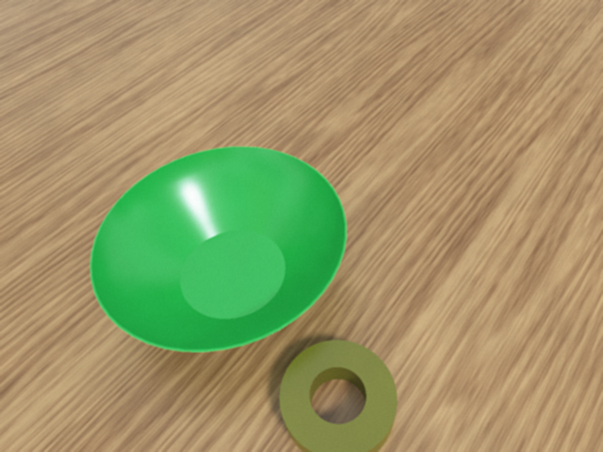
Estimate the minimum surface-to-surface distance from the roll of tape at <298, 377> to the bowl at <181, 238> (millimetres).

~21 millimetres

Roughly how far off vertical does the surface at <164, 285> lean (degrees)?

~49 degrees

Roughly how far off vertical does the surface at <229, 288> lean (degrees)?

~90 degrees

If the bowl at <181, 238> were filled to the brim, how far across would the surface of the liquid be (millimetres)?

~165 millimetres

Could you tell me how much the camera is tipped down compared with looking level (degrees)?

~50 degrees

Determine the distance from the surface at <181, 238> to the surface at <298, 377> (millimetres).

~146 millimetres

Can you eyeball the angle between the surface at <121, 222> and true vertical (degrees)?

~35 degrees

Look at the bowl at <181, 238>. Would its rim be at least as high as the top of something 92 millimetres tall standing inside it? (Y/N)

N

